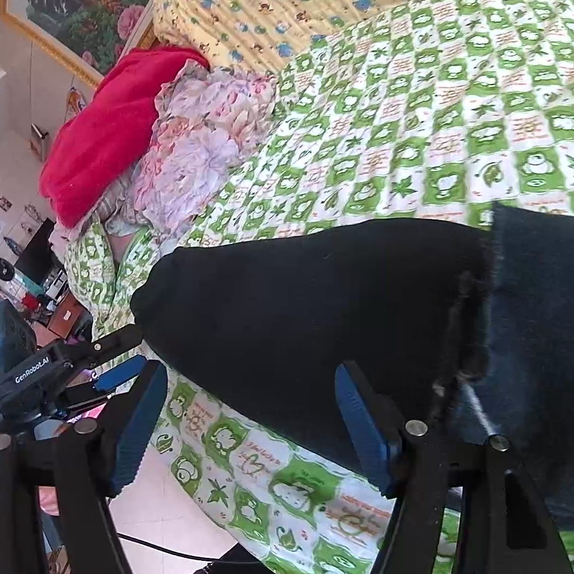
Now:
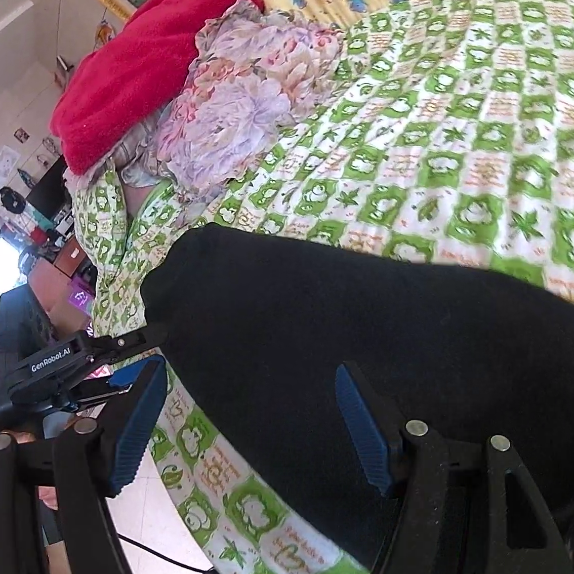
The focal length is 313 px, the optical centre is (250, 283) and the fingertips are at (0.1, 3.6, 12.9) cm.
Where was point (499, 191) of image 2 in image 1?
[383, 171]
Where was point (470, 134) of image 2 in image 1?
[366, 138]
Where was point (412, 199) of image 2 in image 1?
[321, 197]
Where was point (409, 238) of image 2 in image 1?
[318, 223]
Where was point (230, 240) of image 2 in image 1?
[193, 256]
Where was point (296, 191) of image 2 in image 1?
[243, 214]
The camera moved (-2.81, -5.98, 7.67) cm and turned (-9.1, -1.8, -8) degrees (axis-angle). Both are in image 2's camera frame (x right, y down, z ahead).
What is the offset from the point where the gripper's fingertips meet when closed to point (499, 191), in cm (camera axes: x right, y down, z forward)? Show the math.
Same point in image 1: (383, 171)
Lens distortion: too large to triangulate
Estimated depth ≈ 16.1 cm
Right of the camera ≈ 17.6 cm
Down from the camera ≈ -6.6 cm
From the fingertips = (right, down, depth) - fingertips = (17.6, -6.6, 16.1) - (0.1, 3.6, 12.9) = (17.5, -10.2, 3.2) cm
If I closed now, would that point be between the fingertips? no
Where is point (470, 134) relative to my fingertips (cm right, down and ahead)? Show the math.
Same point in image 1: (366, 138)
Lens distortion: too large to triangulate
Estimated depth ≈ 19.9 cm
Right of the camera ≈ 19.3 cm
Down from the camera ≈ -13.1 cm
From the fingertips = (right, down, depth) - fingertips = (19.3, -13.1, 19.9) - (0.1, 3.6, 12.9) = (19.2, -16.7, 7.0) cm
If I closed now, would that point be between the fingertips? no
